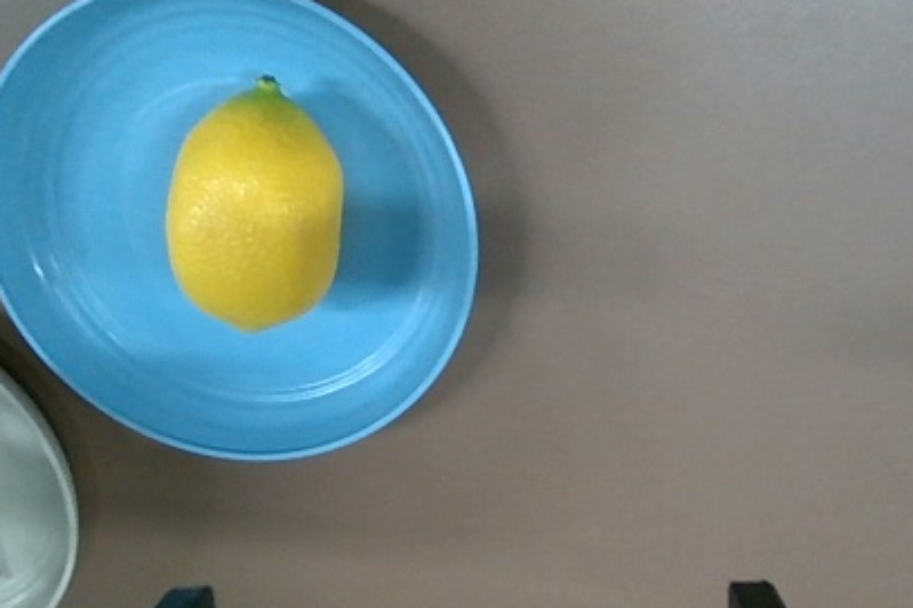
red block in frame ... no
blue plate position in the image ... <66, 187>
lemon pixel ... <259, 212>
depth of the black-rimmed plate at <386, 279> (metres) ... no black-rimmed plate in this image
